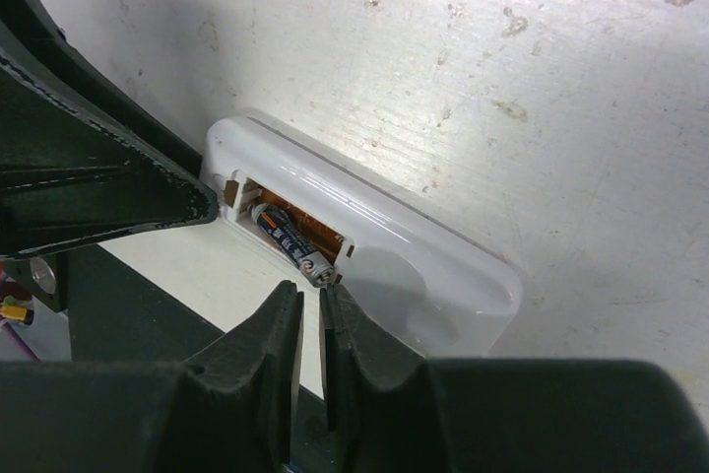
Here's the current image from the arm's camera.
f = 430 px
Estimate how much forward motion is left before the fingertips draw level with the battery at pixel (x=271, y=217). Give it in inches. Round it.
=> Approx. 1 in
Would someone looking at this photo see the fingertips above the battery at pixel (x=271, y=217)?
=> No
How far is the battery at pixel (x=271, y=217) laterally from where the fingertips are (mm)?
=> 15 mm to the left
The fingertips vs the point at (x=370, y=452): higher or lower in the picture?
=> Higher
